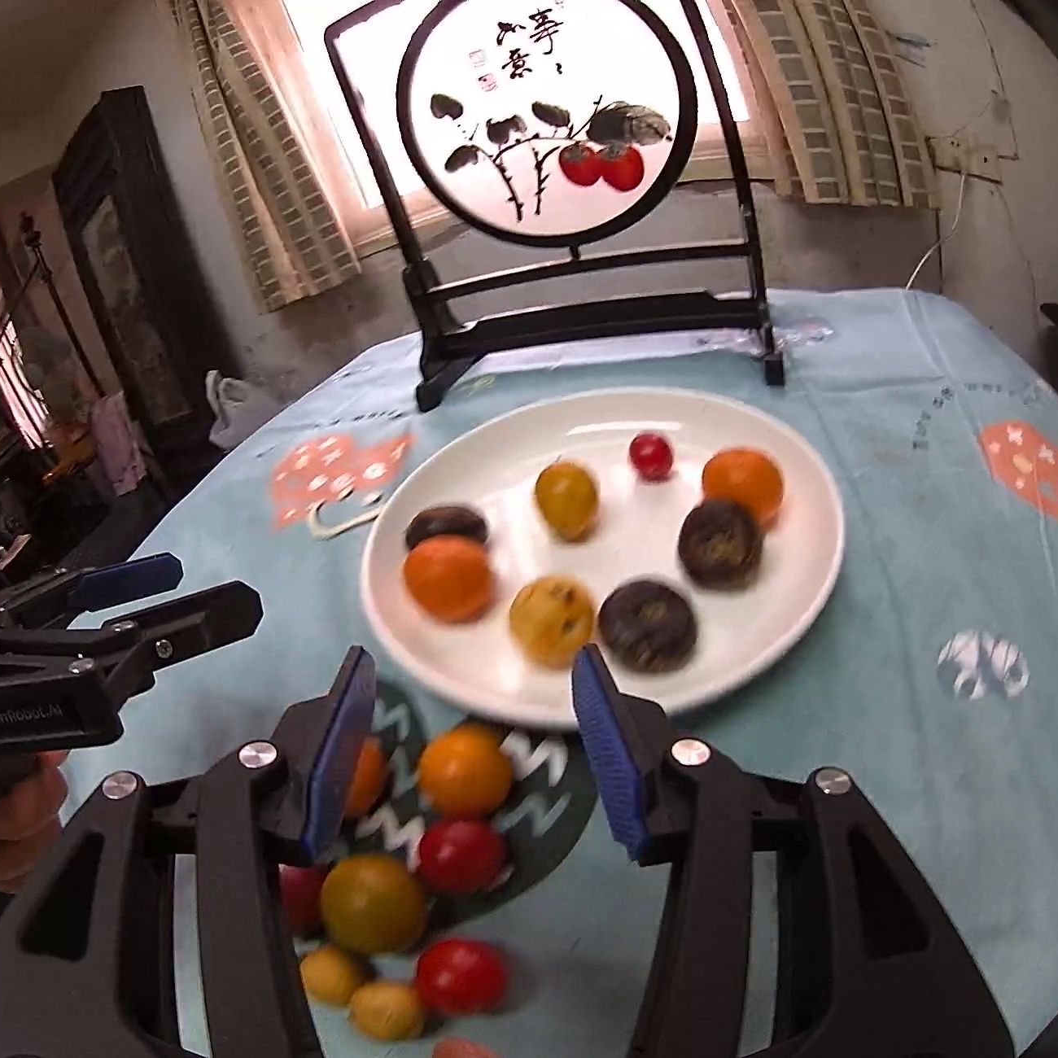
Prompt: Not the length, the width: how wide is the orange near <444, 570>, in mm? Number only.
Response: 43

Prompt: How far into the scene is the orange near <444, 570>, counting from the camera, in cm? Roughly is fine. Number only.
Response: 24

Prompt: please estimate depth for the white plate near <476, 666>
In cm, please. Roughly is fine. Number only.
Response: 22

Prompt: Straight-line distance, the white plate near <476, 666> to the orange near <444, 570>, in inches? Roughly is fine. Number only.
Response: 2

